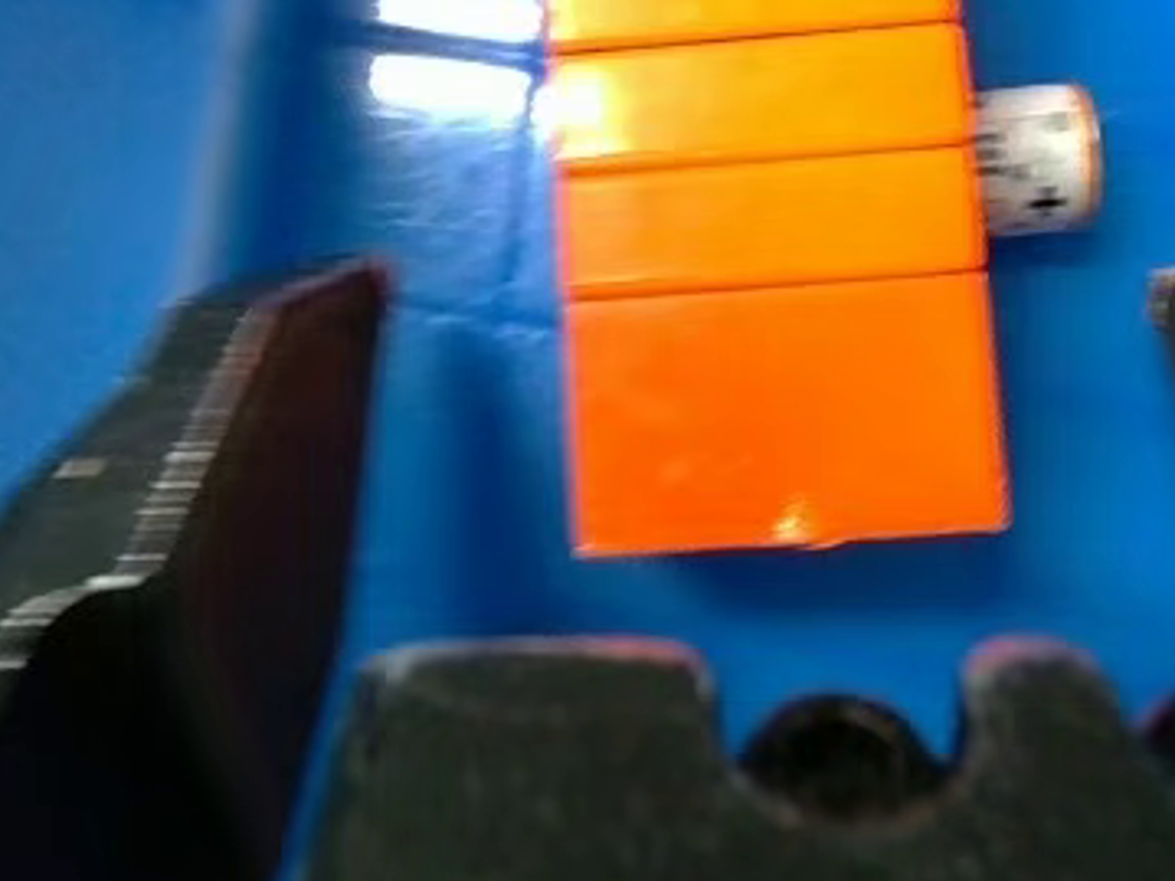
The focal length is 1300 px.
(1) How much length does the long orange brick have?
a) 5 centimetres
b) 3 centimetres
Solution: b) 3 centimetres
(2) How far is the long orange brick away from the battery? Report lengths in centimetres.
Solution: 3 centimetres
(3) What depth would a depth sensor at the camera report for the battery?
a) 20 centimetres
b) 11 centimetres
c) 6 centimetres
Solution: b) 11 centimetres
